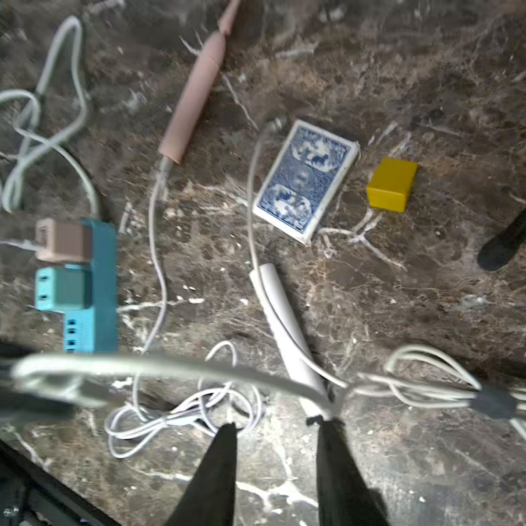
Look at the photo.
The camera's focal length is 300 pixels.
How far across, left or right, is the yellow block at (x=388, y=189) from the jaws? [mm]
86 millimeters to the right.
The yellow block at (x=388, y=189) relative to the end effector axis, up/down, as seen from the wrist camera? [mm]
40 millimeters up.
